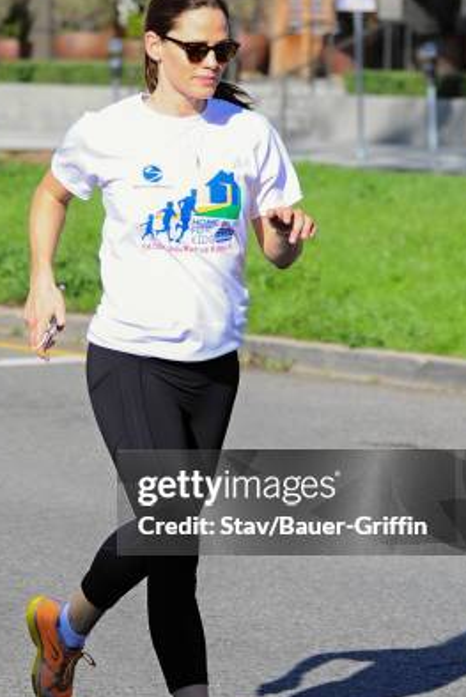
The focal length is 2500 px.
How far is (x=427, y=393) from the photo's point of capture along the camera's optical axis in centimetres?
1275

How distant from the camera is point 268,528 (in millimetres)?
8799

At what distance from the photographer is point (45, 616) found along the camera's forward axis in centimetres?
643

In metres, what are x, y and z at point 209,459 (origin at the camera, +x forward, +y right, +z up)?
(6.12, -0.06, -0.27)

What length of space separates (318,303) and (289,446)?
144 inches

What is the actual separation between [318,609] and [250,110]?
7.31 ft

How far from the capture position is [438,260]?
643 inches

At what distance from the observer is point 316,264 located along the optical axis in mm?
16207

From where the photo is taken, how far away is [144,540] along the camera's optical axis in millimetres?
6015

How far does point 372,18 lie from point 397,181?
1546cm

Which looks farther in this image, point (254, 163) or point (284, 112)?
point (284, 112)

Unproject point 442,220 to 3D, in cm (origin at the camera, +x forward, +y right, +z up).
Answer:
(1828, 153, 94)

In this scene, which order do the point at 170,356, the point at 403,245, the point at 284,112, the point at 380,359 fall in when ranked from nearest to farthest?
the point at 170,356 → the point at 380,359 → the point at 403,245 → the point at 284,112

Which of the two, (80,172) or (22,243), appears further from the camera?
(22,243)

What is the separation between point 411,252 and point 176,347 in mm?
10861

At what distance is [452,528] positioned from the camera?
9.10m

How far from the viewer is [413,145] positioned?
3098cm

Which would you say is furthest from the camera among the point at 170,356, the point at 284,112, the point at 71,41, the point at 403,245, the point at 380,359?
the point at 71,41

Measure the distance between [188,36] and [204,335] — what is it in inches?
28.6

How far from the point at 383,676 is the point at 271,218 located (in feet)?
5.56

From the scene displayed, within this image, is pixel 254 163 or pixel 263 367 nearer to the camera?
pixel 254 163

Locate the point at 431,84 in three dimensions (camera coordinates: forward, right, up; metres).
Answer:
(27.85, 2.21, 2.95)

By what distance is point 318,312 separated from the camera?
14.4 m
